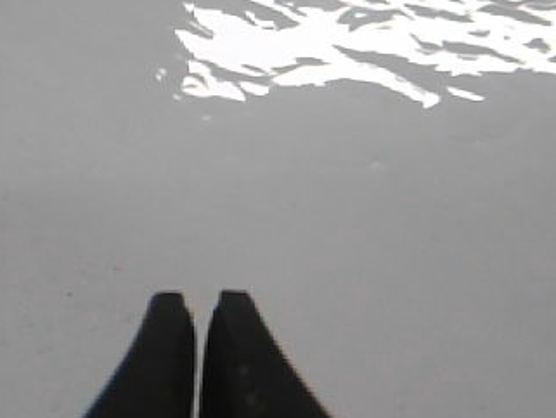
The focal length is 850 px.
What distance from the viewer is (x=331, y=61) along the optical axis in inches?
8.06

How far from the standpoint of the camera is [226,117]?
0.656 ft

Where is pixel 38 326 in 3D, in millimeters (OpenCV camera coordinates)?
(-52, 26, 188)

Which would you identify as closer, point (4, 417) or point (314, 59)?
point (4, 417)

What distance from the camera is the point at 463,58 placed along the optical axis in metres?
0.208

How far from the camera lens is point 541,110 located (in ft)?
0.681

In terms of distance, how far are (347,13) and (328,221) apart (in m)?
0.052

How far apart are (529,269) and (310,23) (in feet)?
0.246

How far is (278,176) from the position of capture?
0.651ft

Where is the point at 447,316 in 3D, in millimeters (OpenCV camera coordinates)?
(37, 23, 196)

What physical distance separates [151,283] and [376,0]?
0.087 meters

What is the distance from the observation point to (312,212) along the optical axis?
198mm

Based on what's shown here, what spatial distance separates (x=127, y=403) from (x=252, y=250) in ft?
0.361

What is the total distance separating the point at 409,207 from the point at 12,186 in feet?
0.298

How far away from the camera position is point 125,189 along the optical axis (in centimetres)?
19.4

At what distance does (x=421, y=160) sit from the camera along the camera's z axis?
0.663 ft

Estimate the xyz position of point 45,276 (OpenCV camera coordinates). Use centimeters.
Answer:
(-5.2, 1.5, 18.9)

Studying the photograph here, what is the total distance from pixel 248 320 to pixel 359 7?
0.122m

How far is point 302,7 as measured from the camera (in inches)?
8.13

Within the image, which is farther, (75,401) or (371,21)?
(371,21)
